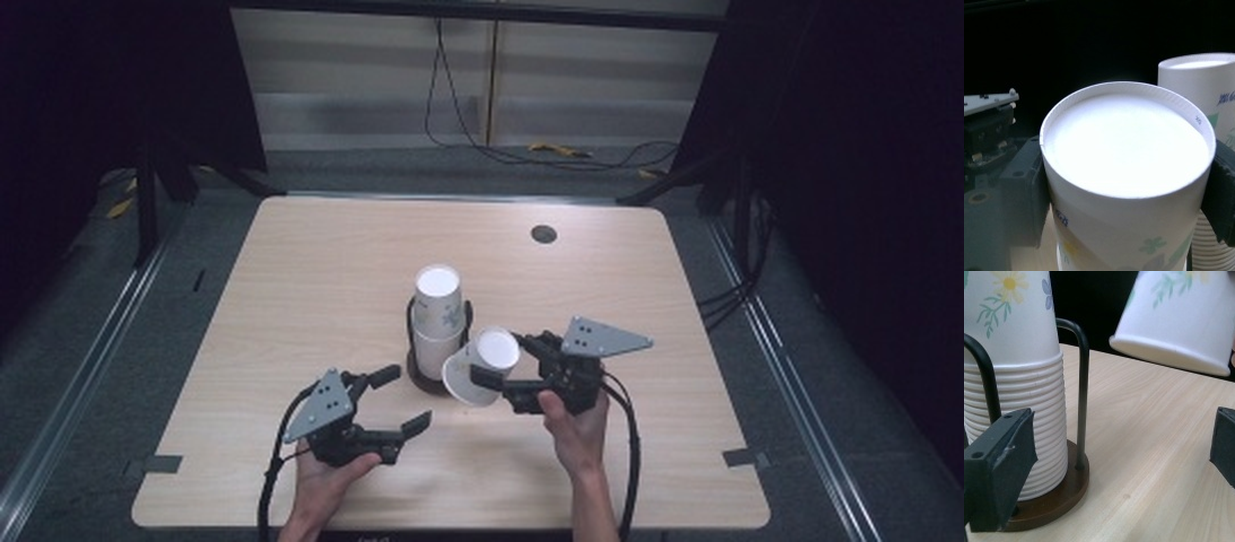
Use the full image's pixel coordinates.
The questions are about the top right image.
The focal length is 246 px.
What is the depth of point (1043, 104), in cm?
122.4
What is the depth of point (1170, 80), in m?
0.160
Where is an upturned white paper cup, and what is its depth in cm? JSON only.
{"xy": [1129, 147], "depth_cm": 7.9}
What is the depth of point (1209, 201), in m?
0.084
